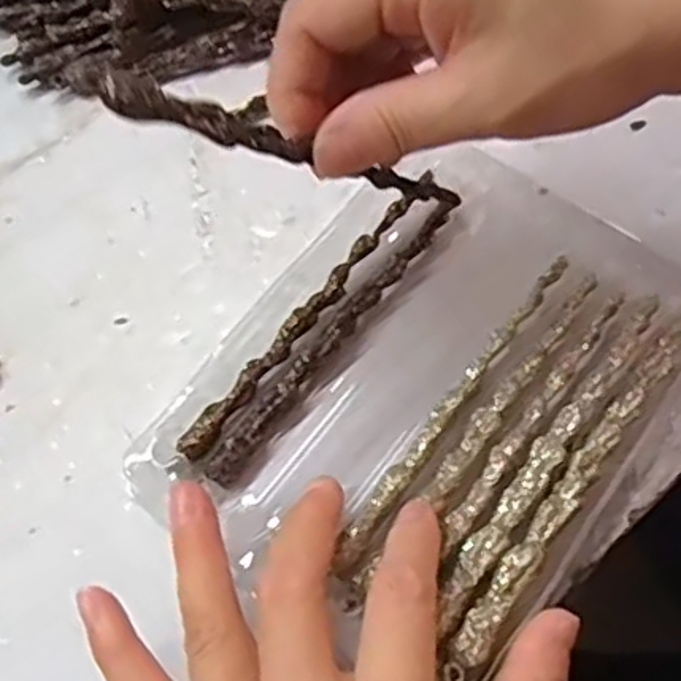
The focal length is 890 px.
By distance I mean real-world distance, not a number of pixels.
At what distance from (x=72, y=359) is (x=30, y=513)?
0.196 ft

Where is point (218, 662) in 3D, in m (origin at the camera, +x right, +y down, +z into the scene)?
(-0.035, 0.092, 0.259)

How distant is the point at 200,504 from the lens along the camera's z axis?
28.6cm

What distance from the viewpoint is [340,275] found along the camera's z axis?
0.344m

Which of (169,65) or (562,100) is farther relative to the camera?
(169,65)

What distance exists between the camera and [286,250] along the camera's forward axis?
14.32 inches

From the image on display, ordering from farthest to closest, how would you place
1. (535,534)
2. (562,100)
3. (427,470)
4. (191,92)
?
(191,92) → (427,470) → (535,534) → (562,100)

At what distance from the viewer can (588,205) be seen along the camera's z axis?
37.1 centimetres

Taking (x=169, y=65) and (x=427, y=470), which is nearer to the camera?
(x=427, y=470)

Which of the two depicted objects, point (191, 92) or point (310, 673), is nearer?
point (310, 673)

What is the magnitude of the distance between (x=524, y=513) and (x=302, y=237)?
14.5 centimetres

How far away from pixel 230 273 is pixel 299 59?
0.118m

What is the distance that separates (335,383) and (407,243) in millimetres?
62

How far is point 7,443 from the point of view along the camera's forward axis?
0.331 meters

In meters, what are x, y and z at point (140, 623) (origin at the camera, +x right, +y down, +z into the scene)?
(-0.066, 0.093, 0.299)

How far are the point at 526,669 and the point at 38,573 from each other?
0.540 ft

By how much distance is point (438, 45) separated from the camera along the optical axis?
0.836 ft

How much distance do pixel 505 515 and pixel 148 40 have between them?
26.3cm

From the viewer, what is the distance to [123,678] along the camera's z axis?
0.265m

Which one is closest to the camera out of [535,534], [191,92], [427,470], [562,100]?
[562,100]

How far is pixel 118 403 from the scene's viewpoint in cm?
33.7

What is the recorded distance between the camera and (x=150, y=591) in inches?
12.07

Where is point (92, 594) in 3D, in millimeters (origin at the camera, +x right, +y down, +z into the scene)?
(-74, 76, 271)
